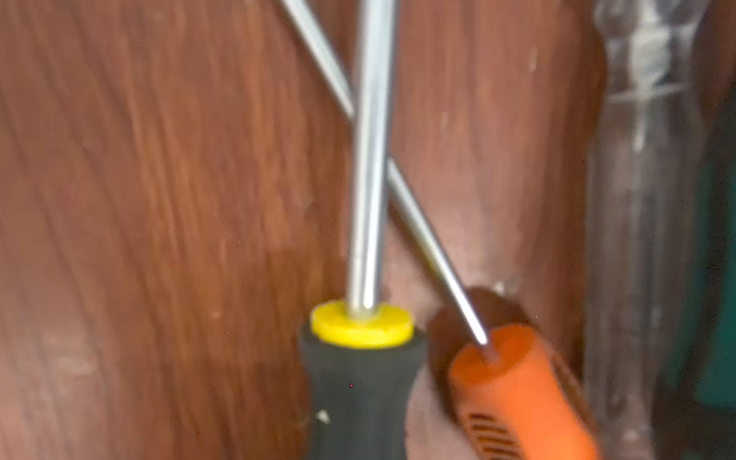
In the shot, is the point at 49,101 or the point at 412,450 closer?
the point at 49,101

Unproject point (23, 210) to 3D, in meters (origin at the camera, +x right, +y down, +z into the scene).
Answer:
(-0.046, -0.002, 0.069)

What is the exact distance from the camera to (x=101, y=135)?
0.227ft

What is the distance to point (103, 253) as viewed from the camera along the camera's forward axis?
72 mm

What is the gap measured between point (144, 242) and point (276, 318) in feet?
0.070

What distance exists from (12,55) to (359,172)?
0.045 meters

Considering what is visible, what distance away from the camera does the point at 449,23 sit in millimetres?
76

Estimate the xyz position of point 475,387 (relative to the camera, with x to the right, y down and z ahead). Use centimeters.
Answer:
(1.6, 2.2, 7.7)

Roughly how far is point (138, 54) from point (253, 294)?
0.033 metres

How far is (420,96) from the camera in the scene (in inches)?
3.02

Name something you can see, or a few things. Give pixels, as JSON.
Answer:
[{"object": "black-and-yellow screwdriver", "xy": [352, 454]}]

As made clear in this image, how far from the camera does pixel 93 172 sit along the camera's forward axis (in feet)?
0.228

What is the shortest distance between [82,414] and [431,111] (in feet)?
0.220

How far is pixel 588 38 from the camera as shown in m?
0.080

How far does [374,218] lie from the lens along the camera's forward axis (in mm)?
71

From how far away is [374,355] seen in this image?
6.8 centimetres
